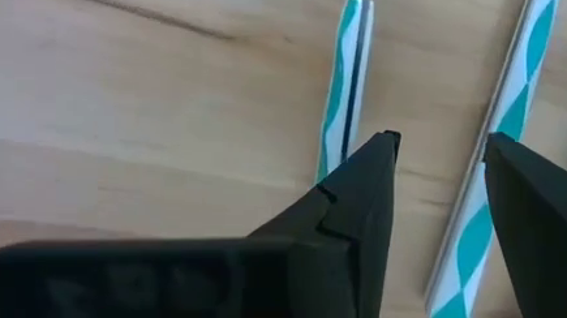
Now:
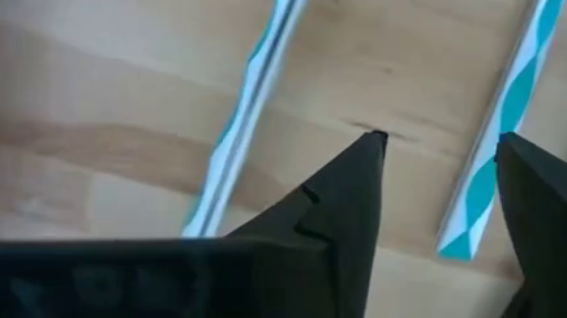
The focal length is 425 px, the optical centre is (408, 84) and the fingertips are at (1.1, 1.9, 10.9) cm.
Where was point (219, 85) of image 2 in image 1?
[155, 158]
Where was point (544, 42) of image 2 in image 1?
[535, 68]
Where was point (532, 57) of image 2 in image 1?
[524, 85]
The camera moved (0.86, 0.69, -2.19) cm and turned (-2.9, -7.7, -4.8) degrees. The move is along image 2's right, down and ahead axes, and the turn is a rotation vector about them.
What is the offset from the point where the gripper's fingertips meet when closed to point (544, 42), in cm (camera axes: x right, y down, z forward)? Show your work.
In image 1: (535, 68)
Lens distortion: small
Without the rotation = (535, 68) rotated by (2.9, 7.7, 4.8) degrees = (603, 59)
Parallax in x = 603 - 544 = 59 px
Pixels from centre = 603 - 408 = 195 px
Depth = (focal length * move right - pixels from centre * move ahead) / parallax = (425 * 0.86 - 195 * (-2.19)) / 59 = (365.5 - (-427.05)) / 59 = 792.55 / 59 = 13.4 cm
Right of the camera = (x - centre x) * depth / focal length = (544 - 408) * 13.4 / 425 = 4.3 cm
Down from the camera = (y - centre y) * depth / focal length = (42 - 84) * 13.4 / 425 = -1.3 cm
Offset = (right, down, depth) - fingertips = (4.3, -1.3, 13.4) - (1.1, 1.9, 10.9) = (3.2, -3.2, 2.5) cm
Between the fingers? no
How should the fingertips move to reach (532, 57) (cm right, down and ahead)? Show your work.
In image 1: (524, 85)
Lens distortion: small
Without the rotation = (524, 85) rotated by (2.9, 7.7, 4.8) degrees = (589, 76)
Parallax in x = 589 - 532 = 57 px
Pixels from centre = 589 - 408 = 181 px
Depth = (focal length * move right - pixels from centre * move ahead) / parallax = (425 * 0.86 - 181 * (-2.19)) / 57 = (365.5 - (-396.39)) / 57 = 761.89 / 57 = 13.4 cm
Right of the camera = (x - centre x) * depth / focal length = (532 - 408) * 13.4 / 425 = 3.9 cm
Down from the camera = (y - centre y) * depth / focal length = (57 - 84) * 13.4 / 425 = -0.9 cm
Offset = (right, down, depth) - fingertips = (3.9, -0.9, 13.4) - (1.1, 1.9, 10.9) = (2.8, -2.8, 2.5) cm
Between the fingers? no
